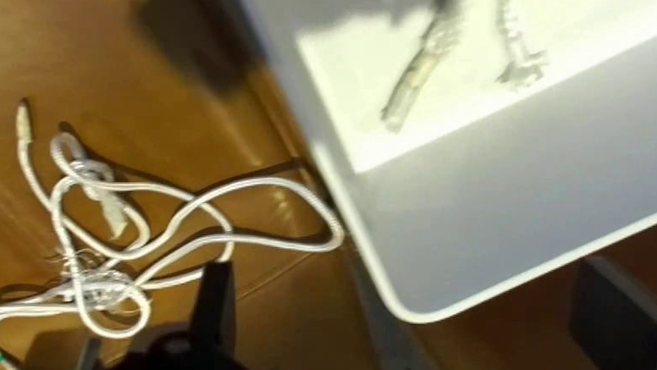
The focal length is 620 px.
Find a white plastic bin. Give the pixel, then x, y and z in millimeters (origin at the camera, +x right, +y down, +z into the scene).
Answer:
(566, 175), at (143, -5, 385)

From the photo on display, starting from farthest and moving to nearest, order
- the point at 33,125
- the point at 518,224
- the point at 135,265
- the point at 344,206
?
the point at 135,265
the point at 33,125
the point at 518,224
the point at 344,206

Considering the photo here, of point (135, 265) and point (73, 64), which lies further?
point (135, 265)

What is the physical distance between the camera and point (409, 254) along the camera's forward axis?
371 millimetres

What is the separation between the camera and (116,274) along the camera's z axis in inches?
18.50

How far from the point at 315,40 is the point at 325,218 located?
0.427 ft

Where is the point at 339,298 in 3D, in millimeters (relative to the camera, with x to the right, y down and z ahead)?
(7, 80, 433)

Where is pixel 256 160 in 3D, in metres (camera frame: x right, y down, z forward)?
(-0.053, -0.018, 0.454)

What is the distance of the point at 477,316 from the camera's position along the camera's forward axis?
0.420 metres

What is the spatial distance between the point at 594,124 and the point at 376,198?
14.9 cm

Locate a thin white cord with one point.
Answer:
(100, 289)

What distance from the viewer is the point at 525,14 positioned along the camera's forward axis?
43.8cm

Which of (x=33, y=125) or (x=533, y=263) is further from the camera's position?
(x=33, y=125)

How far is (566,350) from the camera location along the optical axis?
384 millimetres

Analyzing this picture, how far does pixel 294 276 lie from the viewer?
0.462 metres

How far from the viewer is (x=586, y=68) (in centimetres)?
46.4

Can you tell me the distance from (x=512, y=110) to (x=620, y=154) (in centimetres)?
9.1

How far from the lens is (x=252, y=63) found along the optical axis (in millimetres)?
423

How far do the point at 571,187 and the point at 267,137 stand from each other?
204 mm
